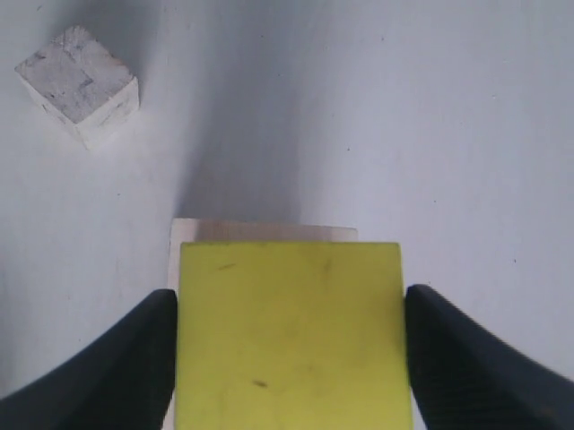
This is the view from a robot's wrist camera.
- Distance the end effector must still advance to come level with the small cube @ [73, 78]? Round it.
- 0.13 m
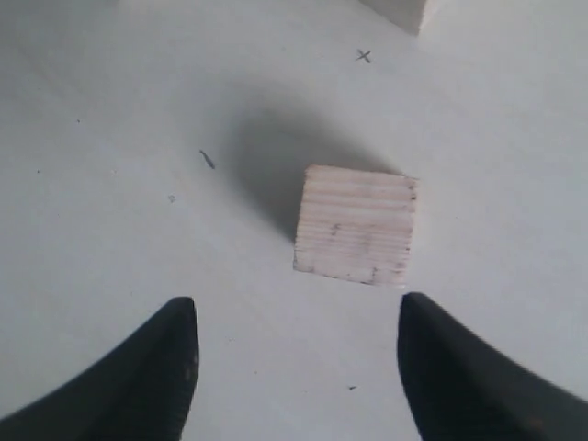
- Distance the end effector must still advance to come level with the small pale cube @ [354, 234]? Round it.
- 0.08 m
